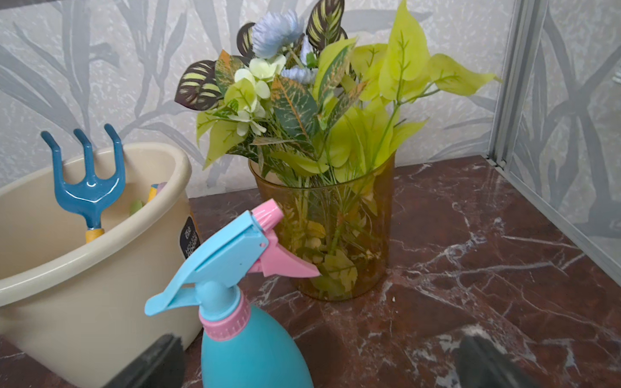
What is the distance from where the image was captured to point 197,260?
176mm

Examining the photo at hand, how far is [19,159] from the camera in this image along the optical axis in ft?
1.954

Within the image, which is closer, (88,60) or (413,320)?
(413,320)

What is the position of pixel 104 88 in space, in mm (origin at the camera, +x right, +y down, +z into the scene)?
(-374, -180, 531)

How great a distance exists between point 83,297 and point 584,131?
2.043ft

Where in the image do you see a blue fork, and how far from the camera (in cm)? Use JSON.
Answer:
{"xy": [89, 186], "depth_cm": 34.2}

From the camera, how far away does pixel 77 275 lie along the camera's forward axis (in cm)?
21.7

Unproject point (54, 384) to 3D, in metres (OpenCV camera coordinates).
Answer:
(-0.283, 0.197, 0.338)

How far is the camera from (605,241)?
15.80 inches

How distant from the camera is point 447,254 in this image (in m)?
0.387

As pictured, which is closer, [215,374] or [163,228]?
[215,374]

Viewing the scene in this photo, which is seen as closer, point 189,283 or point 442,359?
point 189,283

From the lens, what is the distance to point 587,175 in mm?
415

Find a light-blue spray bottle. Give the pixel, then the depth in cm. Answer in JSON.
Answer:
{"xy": [255, 364], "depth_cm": 20.2}

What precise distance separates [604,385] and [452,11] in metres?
0.499

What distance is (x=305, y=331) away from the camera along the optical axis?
33.8 cm

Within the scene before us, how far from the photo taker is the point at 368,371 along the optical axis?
293 millimetres

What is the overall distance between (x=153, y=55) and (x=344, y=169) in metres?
0.401

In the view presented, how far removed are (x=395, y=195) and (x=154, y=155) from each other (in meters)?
0.372
